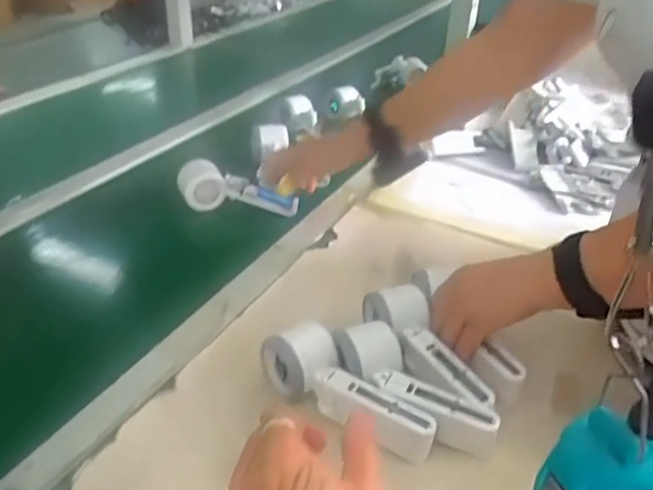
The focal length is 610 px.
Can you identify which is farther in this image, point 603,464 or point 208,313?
point 208,313

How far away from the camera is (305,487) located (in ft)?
1.022

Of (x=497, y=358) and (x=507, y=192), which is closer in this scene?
(x=497, y=358)

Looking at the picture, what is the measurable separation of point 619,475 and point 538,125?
0.880 metres

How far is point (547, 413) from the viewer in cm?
54.1

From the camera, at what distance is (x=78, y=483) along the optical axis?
1.532ft

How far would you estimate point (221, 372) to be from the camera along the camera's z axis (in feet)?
1.936

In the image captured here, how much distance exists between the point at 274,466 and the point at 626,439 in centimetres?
20.0

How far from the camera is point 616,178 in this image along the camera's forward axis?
2.955ft

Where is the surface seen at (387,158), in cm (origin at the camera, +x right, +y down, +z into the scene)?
(7.8, -10.9, 77.9)

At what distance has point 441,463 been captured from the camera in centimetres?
50.2

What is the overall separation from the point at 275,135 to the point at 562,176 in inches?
17.01

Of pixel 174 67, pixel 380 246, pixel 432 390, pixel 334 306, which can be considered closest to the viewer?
pixel 432 390

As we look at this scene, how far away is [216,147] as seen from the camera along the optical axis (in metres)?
1.105

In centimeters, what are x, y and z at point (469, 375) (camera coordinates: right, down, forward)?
(12.3, 11.3, 52.8)

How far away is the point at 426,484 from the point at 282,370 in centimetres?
15.2

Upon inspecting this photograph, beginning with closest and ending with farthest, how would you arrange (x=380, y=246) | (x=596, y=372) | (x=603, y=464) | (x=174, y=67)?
(x=603, y=464)
(x=596, y=372)
(x=380, y=246)
(x=174, y=67)

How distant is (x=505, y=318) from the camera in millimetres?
528

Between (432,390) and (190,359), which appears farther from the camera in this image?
(190,359)

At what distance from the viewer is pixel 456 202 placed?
906mm

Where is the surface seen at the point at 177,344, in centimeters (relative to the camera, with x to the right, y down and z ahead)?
(-14.1, 9.4, 57.9)

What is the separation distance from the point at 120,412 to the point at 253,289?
205 mm

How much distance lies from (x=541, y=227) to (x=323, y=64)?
2.578ft
